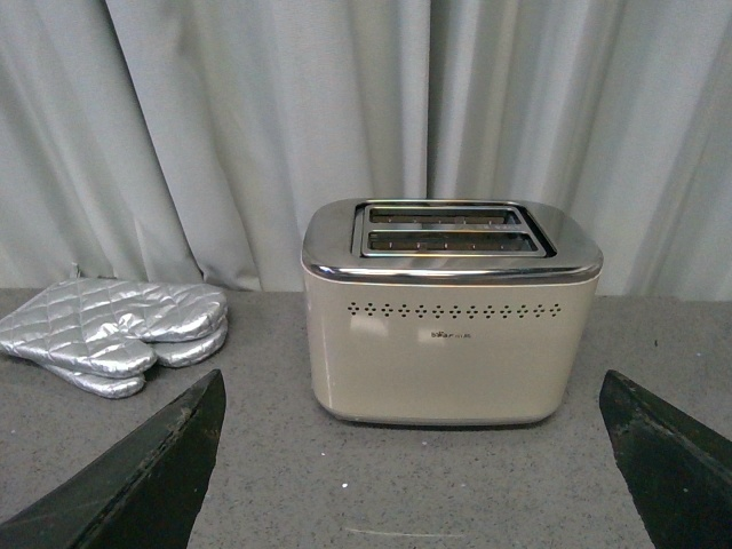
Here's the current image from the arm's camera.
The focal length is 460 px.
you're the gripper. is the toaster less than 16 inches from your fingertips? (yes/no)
yes
